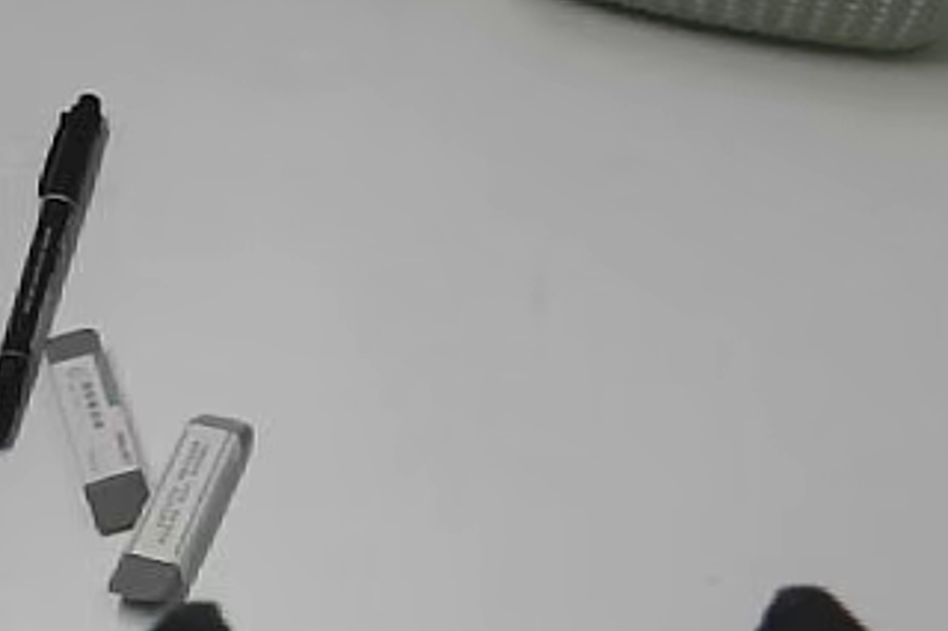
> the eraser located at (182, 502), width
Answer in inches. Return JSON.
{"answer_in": 0.7}
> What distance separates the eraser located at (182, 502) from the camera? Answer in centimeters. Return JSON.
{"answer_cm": 36.7}
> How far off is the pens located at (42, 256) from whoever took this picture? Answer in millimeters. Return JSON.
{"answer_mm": 418}
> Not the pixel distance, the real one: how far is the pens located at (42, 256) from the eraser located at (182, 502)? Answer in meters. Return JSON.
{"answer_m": 0.099}
